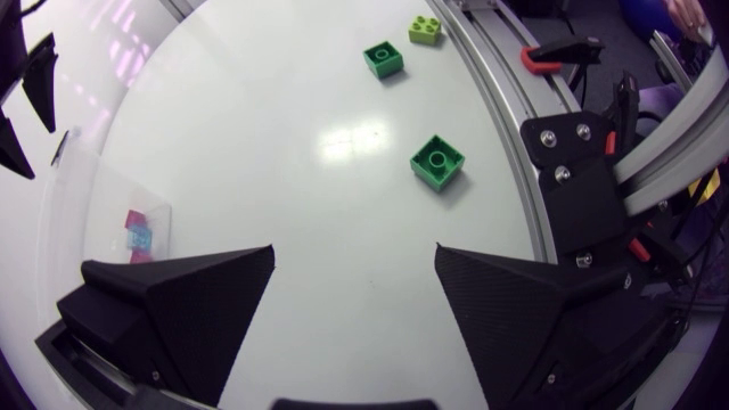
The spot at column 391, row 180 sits 22cm from the camera.
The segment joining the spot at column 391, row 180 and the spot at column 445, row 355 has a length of 15cm.
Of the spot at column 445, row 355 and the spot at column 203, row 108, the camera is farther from the spot at column 203, row 108.
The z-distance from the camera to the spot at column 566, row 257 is 12cm.
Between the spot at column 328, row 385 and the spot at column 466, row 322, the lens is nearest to the spot at column 466, row 322.
